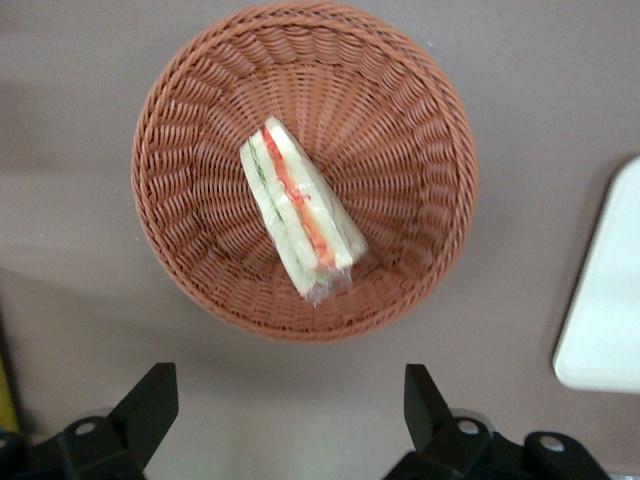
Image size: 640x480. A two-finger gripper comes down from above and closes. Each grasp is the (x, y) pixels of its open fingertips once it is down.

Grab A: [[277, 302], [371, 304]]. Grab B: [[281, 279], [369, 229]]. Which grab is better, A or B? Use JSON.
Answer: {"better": "B", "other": "slips"}

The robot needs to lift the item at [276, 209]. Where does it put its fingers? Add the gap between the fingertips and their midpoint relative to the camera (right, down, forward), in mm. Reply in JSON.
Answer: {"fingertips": [[263, 262], [356, 206]], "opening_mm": 85, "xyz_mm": [-11, -8, 295]}

